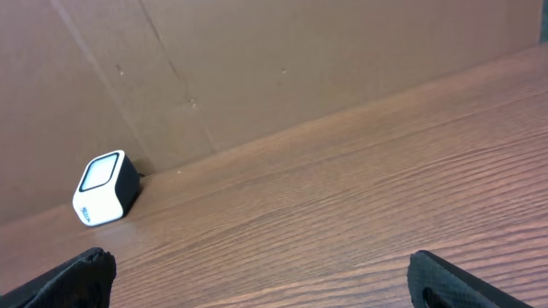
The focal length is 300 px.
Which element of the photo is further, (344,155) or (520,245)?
(344,155)

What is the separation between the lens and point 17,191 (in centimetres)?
69.0

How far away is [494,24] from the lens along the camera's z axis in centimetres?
54.1

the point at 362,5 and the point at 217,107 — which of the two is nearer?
the point at 362,5

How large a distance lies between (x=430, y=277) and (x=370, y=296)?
0.650 ft

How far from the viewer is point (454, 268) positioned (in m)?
0.08

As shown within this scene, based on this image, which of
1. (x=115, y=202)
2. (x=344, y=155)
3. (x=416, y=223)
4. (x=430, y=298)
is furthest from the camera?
(x=115, y=202)

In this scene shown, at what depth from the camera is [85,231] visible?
0.54 metres

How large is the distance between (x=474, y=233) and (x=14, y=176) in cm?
88.0

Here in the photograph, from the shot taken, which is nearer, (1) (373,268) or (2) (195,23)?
(1) (373,268)

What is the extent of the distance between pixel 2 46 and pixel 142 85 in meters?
0.26

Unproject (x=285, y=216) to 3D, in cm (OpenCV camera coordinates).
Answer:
(1.5, 8.1, 38.5)

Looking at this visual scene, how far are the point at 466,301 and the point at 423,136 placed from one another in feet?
1.33

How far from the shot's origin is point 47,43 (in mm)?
539

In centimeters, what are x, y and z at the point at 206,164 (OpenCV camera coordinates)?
(-14.0, 2.1, 61.3)

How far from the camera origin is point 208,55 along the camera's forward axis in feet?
1.82

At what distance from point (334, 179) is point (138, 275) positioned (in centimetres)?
29.1

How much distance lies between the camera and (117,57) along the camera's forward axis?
552 millimetres

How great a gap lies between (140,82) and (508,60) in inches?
27.07

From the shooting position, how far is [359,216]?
34.2 cm

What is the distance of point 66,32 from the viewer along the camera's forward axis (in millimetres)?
531

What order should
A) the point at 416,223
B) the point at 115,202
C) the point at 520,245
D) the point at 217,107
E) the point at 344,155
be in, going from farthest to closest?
the point at 217,107 → the point at 115,202 → the point at 344,155 → the point at 416,223 → the point at 520,245

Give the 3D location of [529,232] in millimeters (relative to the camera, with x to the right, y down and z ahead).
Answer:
(218, 67, 258)
